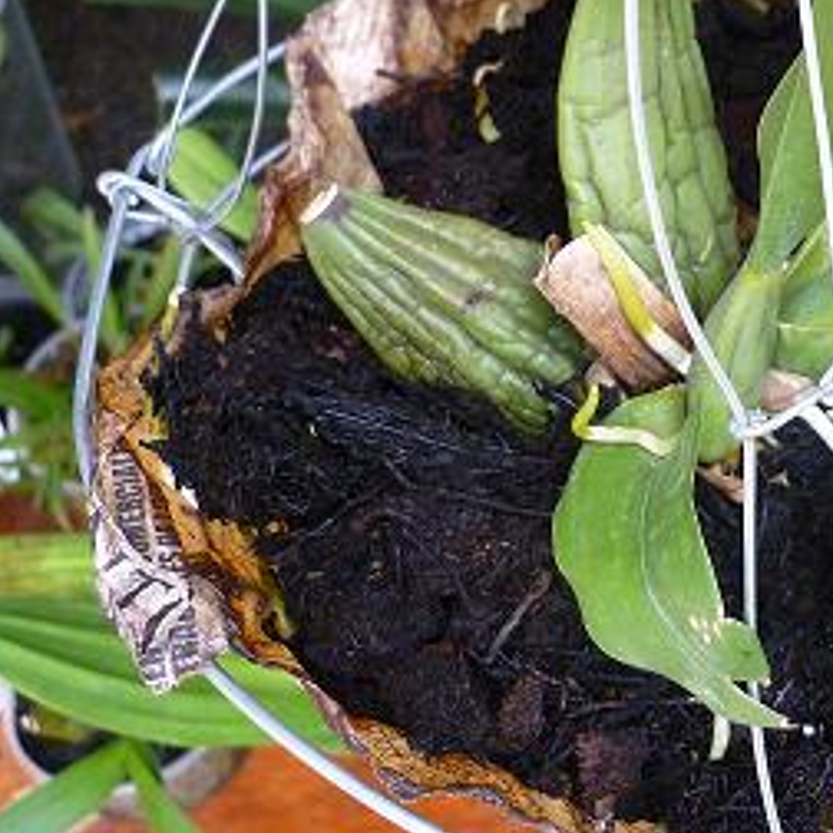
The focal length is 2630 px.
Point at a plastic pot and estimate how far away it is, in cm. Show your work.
Pixel: (123, 801)
Edges: (4, 742), (226, 781)
Size in pixels = √((226 − 4)² + (781 − 742)²) = 225 px
Physical size ≈ 8.5 cm
Depth = focal length × physical size / size in pixels = 2630 × 8.5 / 225 = 99.4 cm
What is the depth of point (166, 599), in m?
0.746
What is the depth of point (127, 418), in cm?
76.6
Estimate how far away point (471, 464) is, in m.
0.776
